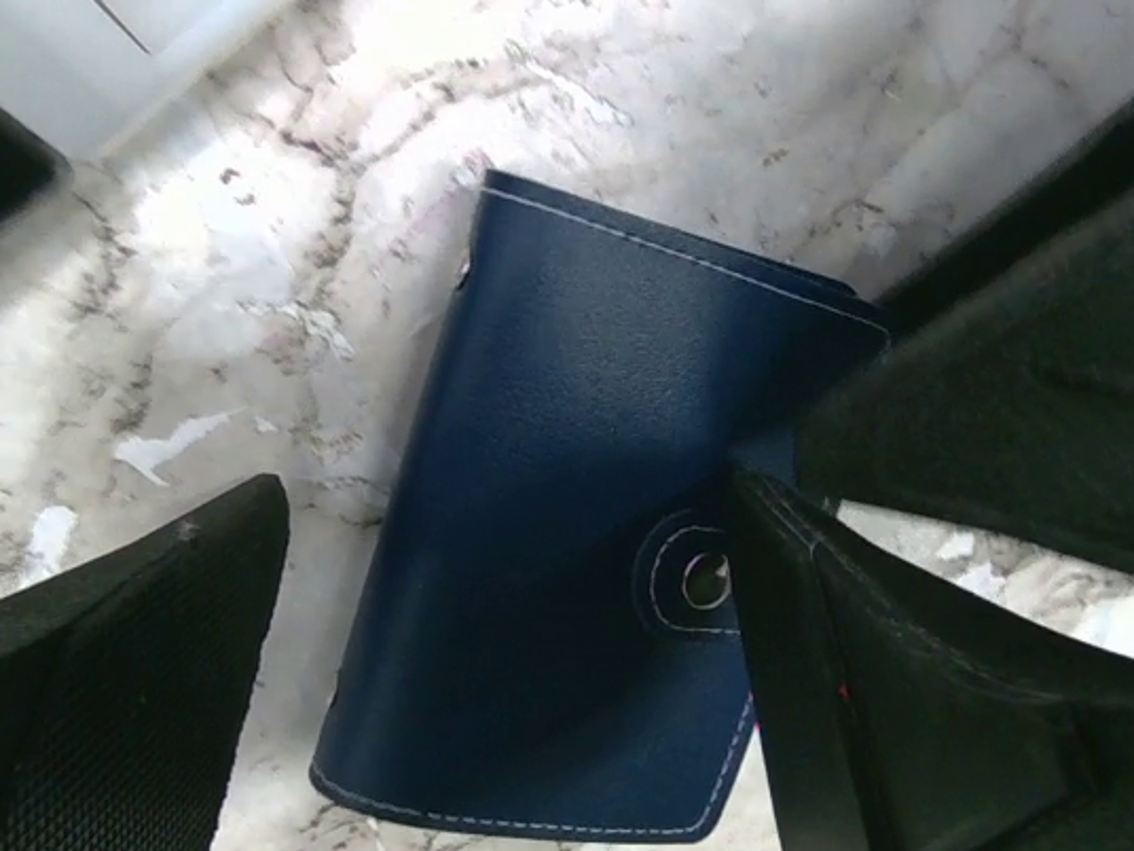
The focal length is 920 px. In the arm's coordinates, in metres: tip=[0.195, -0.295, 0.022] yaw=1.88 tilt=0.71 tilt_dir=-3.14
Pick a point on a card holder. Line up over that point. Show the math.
Card holder: at (538, 708)
Going straight down, the gripper lands at: (505, 494)
Error right in the image: about 0.003 m
Error up in the image: about -0.033 m
Image right, in the arm's axes = (cos(yaw), sin(yaw)) = (cos(1.88), sin(1.88)) = (-0.304, 0.953)
Image up, in the arm's axes = (-sin(yaw), cos(yaw)) = (-0.953, -0.304)
Move = error right * image right + error up * image up = 0.003 * (-0.304, 0.953) + (-0.033) * (-0.953, -0.304) = (0.031, 0.013) m
New position = tip + move = (0.195, -0.295) + (0.031, 0.013) = (0.226, -0.282) m
Length of the move = sqrt(0.031^2 + 0.013^2) = 0.034 m
Already lined up (within 0.02 m)? 0.034 >= 0.02, so no
